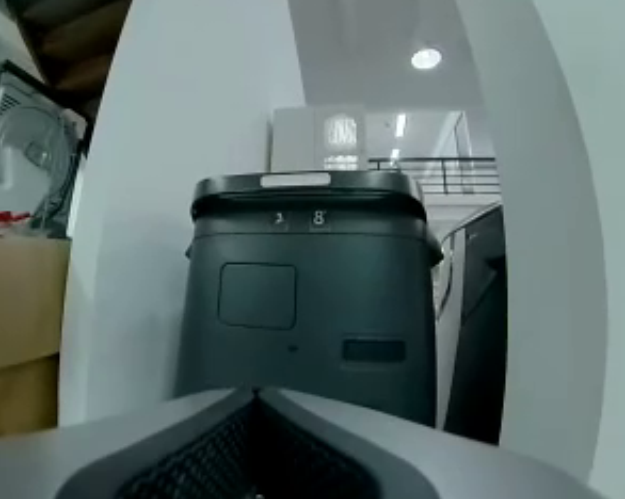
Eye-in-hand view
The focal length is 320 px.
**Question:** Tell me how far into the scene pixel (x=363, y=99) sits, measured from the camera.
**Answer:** Approx. 234.7 inches.

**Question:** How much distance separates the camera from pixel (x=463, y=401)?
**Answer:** Approx. 32.8 inches.

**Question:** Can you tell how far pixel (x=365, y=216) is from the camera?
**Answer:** Approx. 24.9 inches.

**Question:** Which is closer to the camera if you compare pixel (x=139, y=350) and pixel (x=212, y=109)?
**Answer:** Pixel (x=139, y=350).

